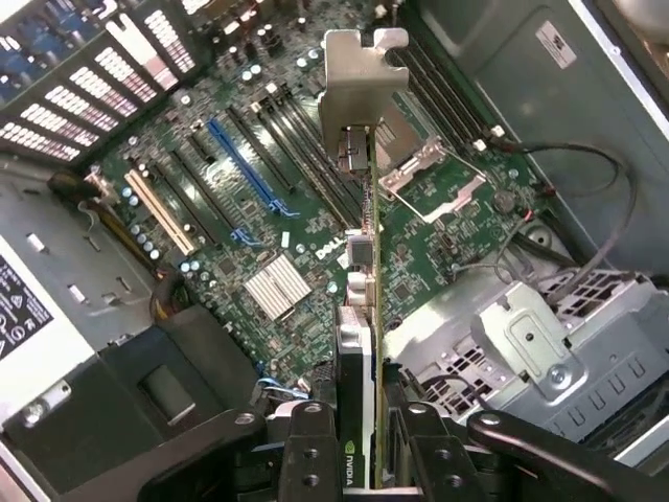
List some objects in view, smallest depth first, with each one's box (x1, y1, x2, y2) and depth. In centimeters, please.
black cable: [598, 381, 669, 451]; 25.6 cm
black cable: [47, 170, 155, 275]; 29.6 cm
black cable: [149, 269, 184, 321]; 29.8 cm
black cable: [421, 374, 493, 411]; 29.9 cm
black cable: [650, 274, 669, 291]; 32.3 cm
green motherboard: [100, 0, 544, 385]; 36.0 cm
black cable: [541, 210, 592, 267]; 39.0 cm
black cable: [512, 233, 578, 268]; 39.1 cm

